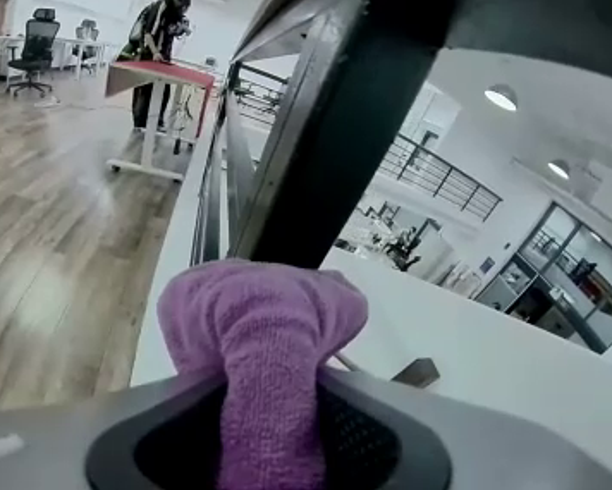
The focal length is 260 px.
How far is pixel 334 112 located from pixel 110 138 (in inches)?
109.36

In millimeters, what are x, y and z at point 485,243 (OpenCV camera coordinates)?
(5160, -28, 6809)

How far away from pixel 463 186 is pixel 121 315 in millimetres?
7114

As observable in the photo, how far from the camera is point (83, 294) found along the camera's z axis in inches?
31.33

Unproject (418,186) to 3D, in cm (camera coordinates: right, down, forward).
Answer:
(259.4, -131.8, 571.4)

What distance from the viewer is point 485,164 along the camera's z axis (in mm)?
5733

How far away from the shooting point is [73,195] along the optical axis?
1169mm

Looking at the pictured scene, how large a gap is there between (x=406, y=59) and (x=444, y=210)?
6.810 meters

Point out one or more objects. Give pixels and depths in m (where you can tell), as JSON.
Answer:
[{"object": "cloth", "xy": [260, 330]}, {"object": "person", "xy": [164, 19]}, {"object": "dark post", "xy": [306, 143], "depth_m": 0.097}]

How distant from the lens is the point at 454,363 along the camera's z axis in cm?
139.5

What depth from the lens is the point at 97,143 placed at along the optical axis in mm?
1752

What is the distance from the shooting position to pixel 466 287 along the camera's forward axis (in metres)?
6.987

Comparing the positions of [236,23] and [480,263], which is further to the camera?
[480,263]

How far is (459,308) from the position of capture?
1.478m

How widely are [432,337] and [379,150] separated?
179.5 centimetres

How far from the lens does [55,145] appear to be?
4.790 ft

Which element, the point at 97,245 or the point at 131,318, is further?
the point at 97,245

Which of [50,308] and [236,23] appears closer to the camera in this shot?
[50,308]
